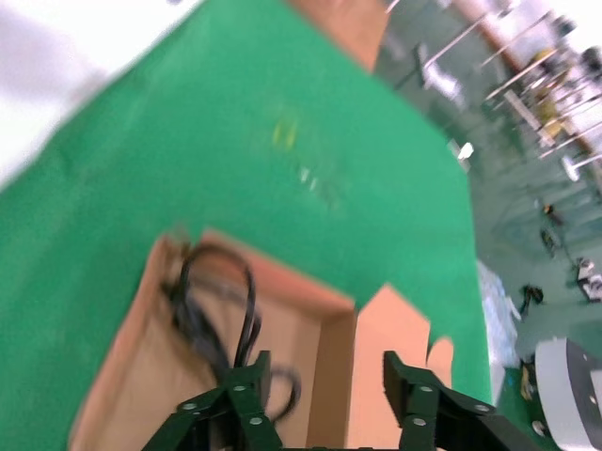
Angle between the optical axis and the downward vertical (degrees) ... 44°
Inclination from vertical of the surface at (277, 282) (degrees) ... 8°
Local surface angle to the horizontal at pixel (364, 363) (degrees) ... 14°
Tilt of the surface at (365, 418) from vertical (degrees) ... 75°
